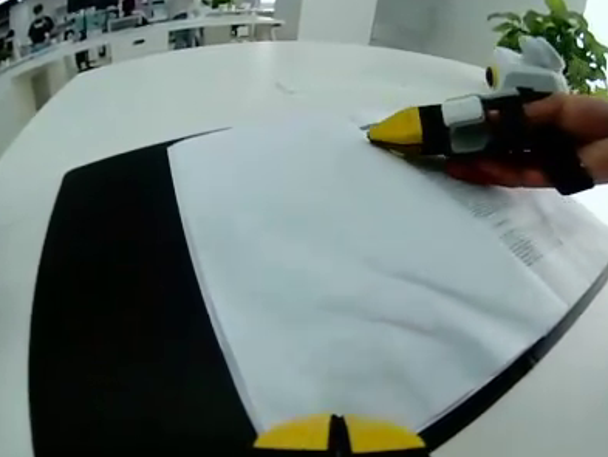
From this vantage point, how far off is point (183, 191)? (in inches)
roughly 9.1in

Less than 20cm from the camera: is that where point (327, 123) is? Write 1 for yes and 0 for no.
0

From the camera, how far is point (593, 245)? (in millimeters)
roughly 203mm

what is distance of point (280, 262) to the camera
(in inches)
roughly 7.0in

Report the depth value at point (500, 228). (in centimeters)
roughly 20.9cm

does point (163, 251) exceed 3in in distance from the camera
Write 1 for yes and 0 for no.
1

